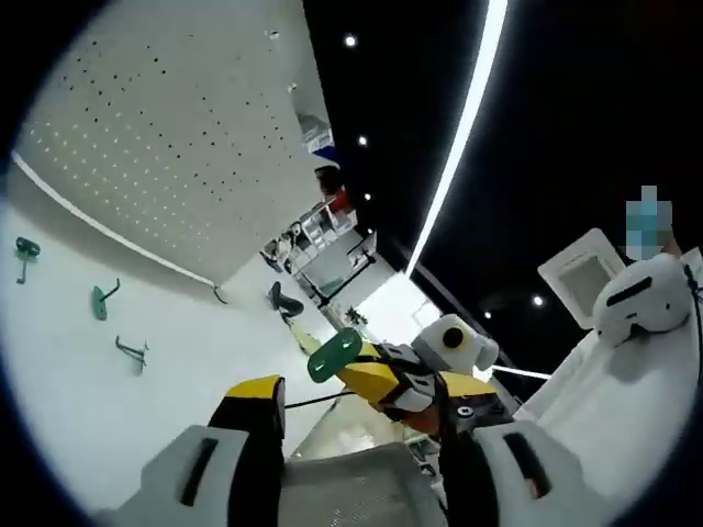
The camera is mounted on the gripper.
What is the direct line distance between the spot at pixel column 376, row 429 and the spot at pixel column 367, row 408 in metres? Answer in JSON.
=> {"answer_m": 0.59}
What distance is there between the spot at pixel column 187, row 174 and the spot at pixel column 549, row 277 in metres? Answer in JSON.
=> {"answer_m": 2.61}
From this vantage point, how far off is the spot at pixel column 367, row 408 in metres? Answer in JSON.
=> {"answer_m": 3.60}
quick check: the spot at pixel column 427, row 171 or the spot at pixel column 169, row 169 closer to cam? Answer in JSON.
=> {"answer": "spot at pixel column 169, row 169"}
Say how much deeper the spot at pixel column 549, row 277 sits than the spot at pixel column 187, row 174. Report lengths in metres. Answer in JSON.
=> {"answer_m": 1.44}
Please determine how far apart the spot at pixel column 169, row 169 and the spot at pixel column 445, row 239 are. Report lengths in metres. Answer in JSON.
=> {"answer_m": 4.18}
